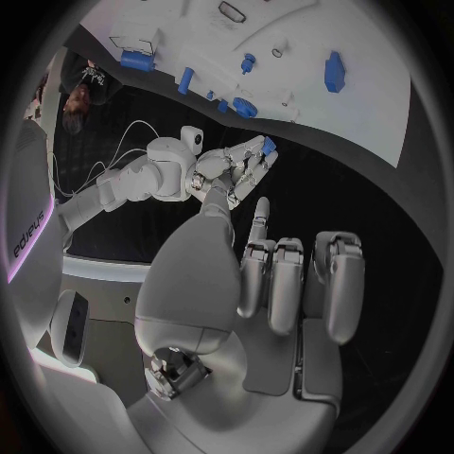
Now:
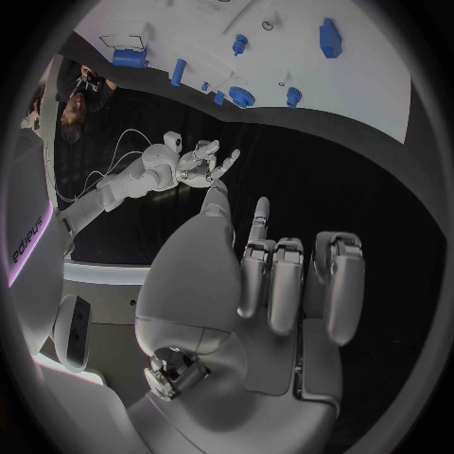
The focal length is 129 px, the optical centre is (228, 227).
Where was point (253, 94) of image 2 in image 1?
[256, 106]
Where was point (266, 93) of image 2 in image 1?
[268, 107]
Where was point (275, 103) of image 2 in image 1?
[276, 117]
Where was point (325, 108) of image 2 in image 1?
[323, 128]
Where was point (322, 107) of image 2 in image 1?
[319, 126]
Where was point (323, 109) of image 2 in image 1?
[321, 128]
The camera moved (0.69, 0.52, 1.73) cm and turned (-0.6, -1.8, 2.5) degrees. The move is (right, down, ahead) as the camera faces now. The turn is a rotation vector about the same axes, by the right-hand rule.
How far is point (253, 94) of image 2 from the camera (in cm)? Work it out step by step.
Match in image 1: (256, 106)
Lens distortion: too large to triangulate
Estimated depth ≈ 21.2 cm
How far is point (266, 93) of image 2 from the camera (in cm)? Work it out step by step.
Match in image 1: (268, 107)
Lens distortion: too large to triangulate
Estimated depth ≈ 18.7 cm
